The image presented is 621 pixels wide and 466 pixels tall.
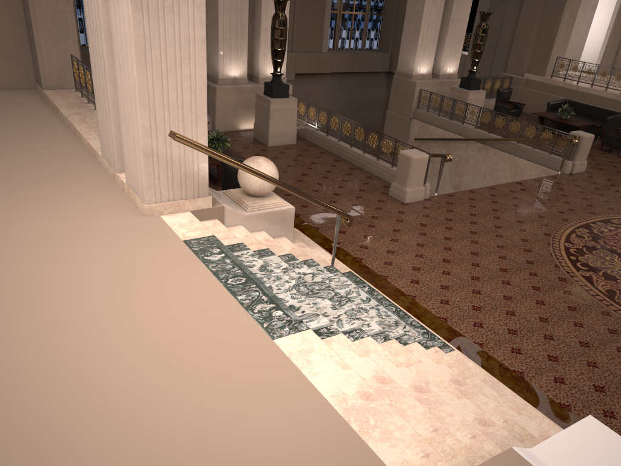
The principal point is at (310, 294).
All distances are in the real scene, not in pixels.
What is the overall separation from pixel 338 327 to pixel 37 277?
2527mm

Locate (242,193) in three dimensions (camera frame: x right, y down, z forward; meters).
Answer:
(-0.85, -1.25, 6.65)

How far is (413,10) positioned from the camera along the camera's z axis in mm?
14210

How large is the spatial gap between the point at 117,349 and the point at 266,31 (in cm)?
1037

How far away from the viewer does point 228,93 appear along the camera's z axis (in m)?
11.9

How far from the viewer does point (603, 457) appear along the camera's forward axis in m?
3.40

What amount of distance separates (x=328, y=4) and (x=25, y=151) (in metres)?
16.0

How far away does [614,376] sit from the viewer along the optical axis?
5501mm

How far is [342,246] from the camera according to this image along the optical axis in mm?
7604

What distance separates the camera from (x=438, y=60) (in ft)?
49.8

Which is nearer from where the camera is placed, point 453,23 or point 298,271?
point 298,271

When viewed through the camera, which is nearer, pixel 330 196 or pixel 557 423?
pixel 557 423

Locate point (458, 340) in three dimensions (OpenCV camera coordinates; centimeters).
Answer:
(161, 50, 583)

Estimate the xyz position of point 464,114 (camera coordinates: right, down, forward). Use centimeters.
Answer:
(393, -458, 1366)

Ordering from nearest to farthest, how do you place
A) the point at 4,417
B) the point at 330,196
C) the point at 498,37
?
the point at 4,417 < the point at 330,196 < the point at 498,37

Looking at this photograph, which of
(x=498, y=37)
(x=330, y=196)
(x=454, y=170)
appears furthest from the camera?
(x=498, y=37)

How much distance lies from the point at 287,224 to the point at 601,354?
12.6 feet

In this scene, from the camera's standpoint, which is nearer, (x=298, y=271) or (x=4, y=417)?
(x=4, y=417)

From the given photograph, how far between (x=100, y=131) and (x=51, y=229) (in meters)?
1.92

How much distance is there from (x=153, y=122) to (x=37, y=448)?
3374 mm

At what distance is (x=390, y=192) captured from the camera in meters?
9.51

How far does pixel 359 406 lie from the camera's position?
3.39 metres

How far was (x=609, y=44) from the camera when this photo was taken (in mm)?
18771
